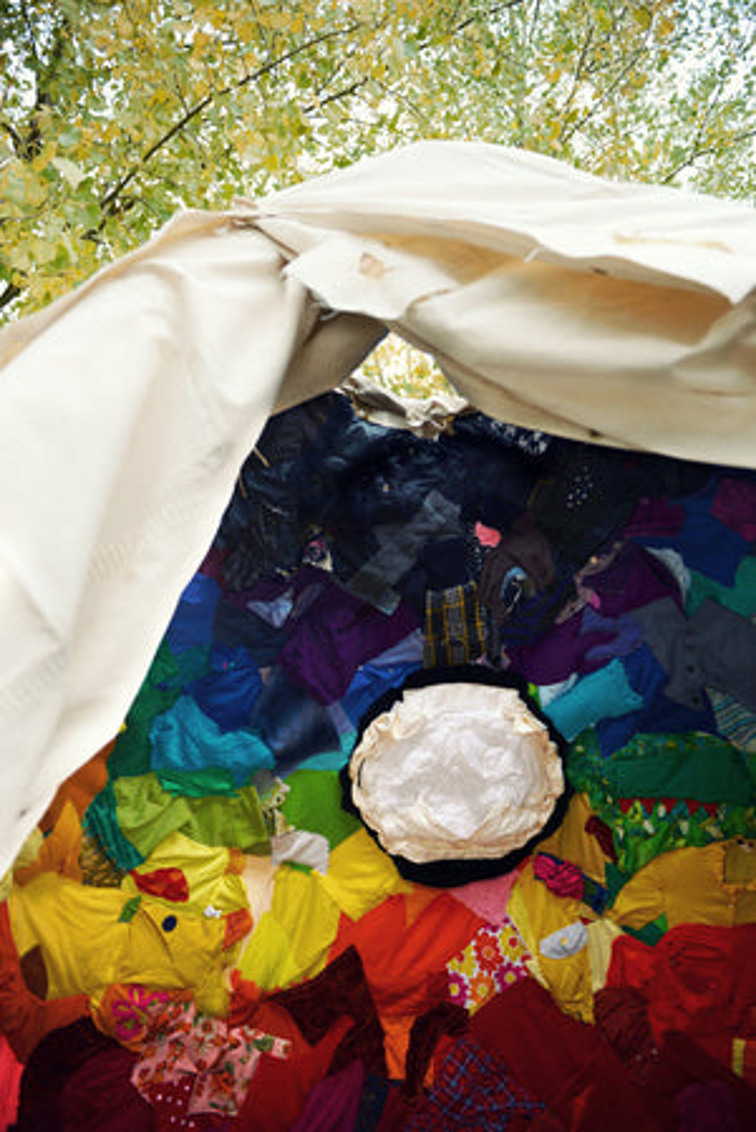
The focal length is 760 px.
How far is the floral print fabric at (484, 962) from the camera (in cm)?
262.1
